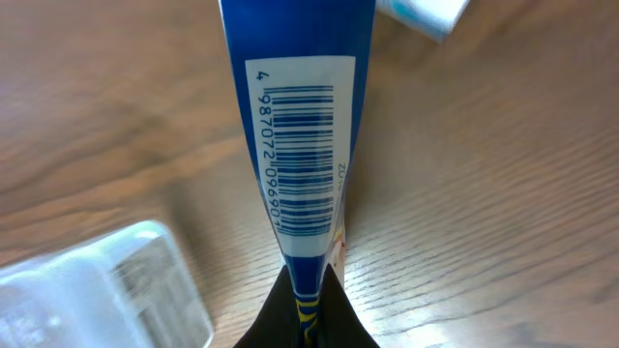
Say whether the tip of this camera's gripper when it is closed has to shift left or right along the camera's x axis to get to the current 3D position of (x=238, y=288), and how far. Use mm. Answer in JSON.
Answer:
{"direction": "left", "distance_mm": 53}

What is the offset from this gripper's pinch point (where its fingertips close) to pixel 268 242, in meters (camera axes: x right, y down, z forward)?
(-0.028, 0.017, 0.139)

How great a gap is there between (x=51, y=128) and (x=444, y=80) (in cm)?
29.5

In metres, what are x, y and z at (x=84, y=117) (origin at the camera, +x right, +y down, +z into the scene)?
(-0.173, -0.043, 0.242)

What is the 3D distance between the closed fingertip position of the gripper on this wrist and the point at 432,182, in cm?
14.2

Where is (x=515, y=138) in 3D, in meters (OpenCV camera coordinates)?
(0.130, -0.021, 0.193)

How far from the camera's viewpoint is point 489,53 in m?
0.19

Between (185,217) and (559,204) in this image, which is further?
(185,217)

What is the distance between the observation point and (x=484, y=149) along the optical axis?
0.20 metres

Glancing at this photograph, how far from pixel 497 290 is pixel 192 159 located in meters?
0.23

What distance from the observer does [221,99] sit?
0.22m

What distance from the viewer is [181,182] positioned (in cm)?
23.7

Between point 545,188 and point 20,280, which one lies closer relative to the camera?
point 545,188

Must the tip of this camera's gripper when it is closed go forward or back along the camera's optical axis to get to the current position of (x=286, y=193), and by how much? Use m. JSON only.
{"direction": "back", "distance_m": 0.023}

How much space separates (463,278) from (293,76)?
207mm

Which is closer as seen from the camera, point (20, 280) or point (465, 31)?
point (465, 31)

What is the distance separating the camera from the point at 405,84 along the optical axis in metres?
0.20

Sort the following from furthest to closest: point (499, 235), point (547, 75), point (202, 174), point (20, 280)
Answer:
point (20, 280) → point (202, 174) → point (499, 235) → point (547, 75)

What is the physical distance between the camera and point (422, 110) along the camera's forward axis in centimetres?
19.9

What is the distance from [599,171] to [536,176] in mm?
34

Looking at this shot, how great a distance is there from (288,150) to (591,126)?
20.9cm

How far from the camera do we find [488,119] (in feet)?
0.64

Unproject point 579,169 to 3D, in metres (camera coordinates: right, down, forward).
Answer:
(0.167, -0.002, 0.190)

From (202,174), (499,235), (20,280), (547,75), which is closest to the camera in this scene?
(547,75)

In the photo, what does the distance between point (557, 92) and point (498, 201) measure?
2.88 inches

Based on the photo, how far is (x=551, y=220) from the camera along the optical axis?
0.20 meters

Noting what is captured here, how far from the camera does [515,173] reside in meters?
0.20
